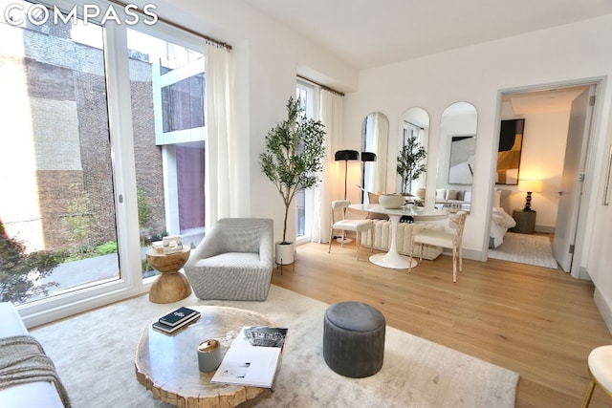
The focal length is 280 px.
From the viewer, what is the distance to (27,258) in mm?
2289

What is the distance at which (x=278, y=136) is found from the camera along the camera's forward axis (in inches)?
137

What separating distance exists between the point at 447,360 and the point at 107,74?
3.64 meters

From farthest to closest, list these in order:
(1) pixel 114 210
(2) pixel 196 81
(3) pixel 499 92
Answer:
(3) pixel 499 92, (2) pixel 196 81, (1) pixel 114 210

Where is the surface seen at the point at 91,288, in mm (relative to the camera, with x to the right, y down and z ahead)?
(-1982, 777, 2592)

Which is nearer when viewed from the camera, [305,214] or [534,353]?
[534,353]

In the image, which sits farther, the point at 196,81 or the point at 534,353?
the point at 196,81

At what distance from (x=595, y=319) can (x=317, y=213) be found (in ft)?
11.8

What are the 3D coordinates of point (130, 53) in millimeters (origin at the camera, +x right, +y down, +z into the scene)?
(-1706, -1460, 2729)

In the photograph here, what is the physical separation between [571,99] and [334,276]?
219 inches

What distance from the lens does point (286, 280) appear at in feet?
10.9

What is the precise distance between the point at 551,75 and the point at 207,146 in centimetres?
431

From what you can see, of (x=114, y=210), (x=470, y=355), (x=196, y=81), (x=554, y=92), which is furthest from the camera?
(x=554, y=92)

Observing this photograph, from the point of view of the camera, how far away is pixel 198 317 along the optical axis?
5.77ft

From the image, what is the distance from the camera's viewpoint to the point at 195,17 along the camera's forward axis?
8.89 ft

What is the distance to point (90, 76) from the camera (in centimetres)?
250

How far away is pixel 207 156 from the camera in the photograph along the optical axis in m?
3.22

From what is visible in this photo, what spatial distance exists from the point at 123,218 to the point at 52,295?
831 millimetres

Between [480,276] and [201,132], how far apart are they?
3.83 metres

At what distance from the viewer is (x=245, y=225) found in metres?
3.09

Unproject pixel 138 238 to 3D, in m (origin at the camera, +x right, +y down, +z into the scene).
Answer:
(-1.71, 0.35, 2.85)

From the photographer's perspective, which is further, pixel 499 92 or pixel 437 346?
pixel 499 92

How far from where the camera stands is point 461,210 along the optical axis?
13.9 ft
